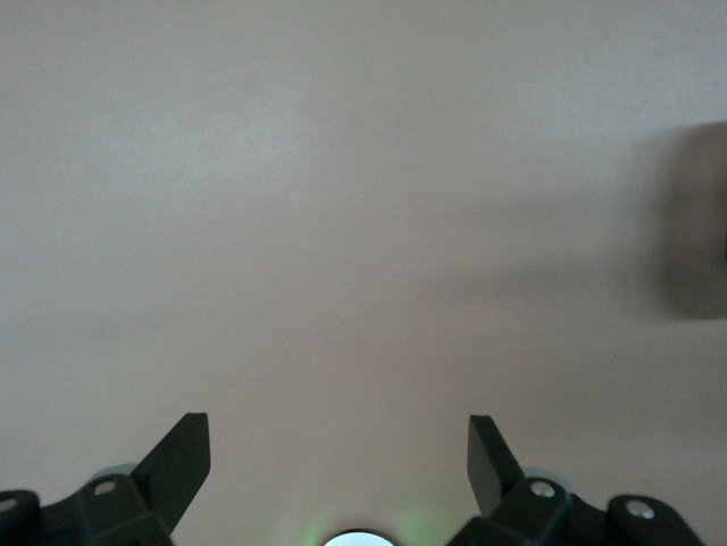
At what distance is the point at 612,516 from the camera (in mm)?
96

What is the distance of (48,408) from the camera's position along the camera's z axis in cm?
66.2

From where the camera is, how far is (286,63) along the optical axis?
21.17 inches

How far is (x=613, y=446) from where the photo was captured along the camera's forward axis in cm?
62.4

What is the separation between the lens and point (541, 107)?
535 mm

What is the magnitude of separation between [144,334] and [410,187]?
428mm

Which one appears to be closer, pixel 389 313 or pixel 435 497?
pixel 389 313

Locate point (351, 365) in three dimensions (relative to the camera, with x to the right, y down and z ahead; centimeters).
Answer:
(-2.2, 12.3, 61.9)

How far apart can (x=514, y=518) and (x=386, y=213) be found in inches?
19.54

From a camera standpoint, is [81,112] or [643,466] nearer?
[81,112]

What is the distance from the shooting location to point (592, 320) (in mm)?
588

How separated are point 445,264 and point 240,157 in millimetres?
301

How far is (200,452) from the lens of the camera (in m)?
0.15

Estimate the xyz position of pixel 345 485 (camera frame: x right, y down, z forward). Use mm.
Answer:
(-32, 312, 660)

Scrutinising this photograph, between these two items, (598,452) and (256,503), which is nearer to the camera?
(598,452)

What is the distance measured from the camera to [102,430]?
0.66 meters

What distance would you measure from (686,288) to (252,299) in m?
0.58
